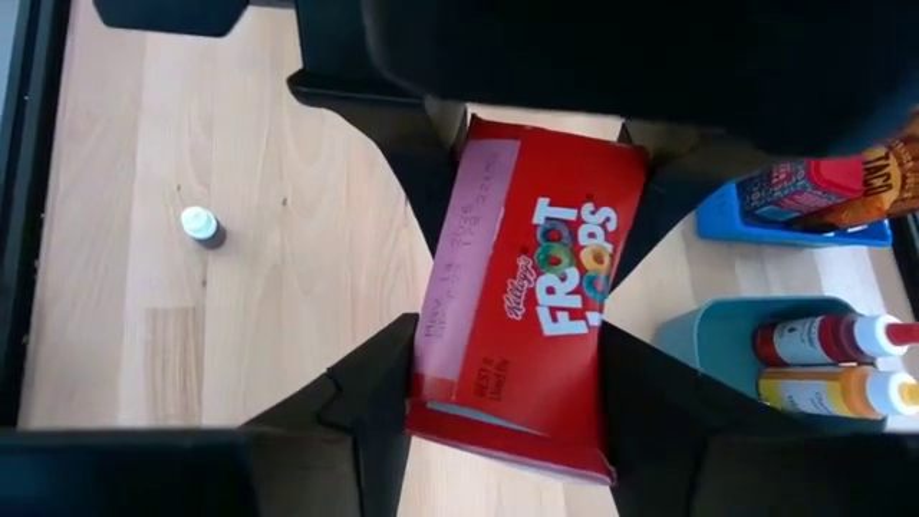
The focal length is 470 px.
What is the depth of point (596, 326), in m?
0.087
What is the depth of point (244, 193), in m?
0.328
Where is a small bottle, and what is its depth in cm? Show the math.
Pixel: (856, 392)
Edges: (838, 366), (838, 415)
Apparent size = 415 − 366 = 49 px
Actual size ≈ 3.4 cm
Distance from the camera = focal length × actual size ÷ apparent size = 470 × 3.4 ÷ 49 = 32.6 cm
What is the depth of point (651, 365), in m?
0.077
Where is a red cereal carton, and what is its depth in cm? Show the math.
Pixel: (547, 188)
Edges: (508, 460), (543, 130)
Apparent size = √((543 − 508)² + (460 − 130)²) = 332 px
Actual size ≈ 6.8 cm
Distance from the camera = focal length × actual size ÷ apparent size = 470 × 6.8 ÷ 332 = 9.6 cm
